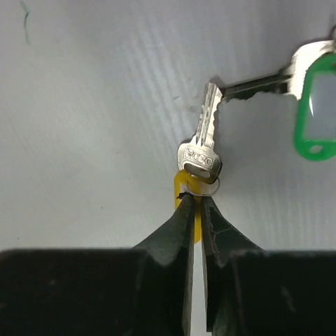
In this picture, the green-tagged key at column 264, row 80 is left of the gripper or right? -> Right.
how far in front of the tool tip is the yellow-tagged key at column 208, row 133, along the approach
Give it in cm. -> 1.6 centimeters.
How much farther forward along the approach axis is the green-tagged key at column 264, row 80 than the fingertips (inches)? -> 0.8 inches.
